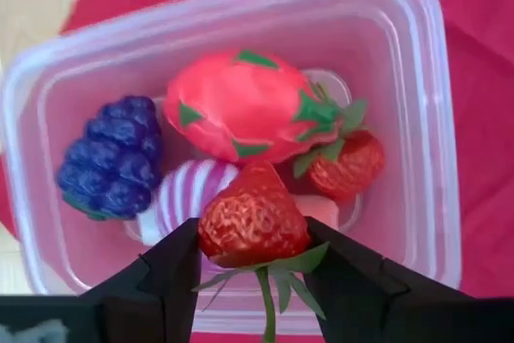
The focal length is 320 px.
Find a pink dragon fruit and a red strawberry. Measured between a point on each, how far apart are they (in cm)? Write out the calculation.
Pink dragon fruit: pixel (241, 106), depth ≈ 11.4 cm
Red strawberry: pixel (253, 223), depth ≈ 8.4 cm
Difference across the image ≈ 3.8 cm
Depth difference = 11.4 − 8.4 = 3.0 cm
Total distance = √(difference across the image² + depth difference²) = √(3.8² + 3.0²) = 4.8 cm
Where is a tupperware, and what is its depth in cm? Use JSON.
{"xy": [413, 125], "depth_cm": 10.0}
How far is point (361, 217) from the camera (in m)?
0.151
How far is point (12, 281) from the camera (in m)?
0.223
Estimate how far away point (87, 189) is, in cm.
13.7
